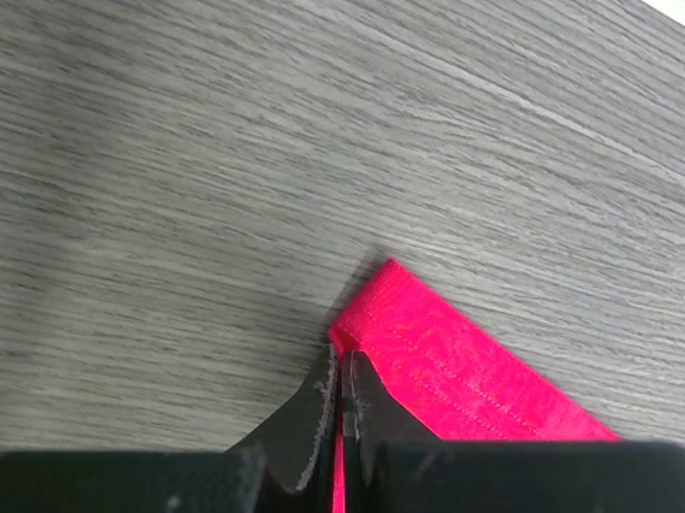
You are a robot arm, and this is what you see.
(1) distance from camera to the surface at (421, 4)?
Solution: roughly 15.1 cm
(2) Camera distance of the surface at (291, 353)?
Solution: roughly 15.0 cm
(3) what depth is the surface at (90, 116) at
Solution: roughly 13.1 cm
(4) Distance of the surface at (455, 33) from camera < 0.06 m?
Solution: no
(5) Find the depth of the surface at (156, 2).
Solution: roughly 13.3 cm
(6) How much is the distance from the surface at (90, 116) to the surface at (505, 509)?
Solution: roughly 13.0 cm
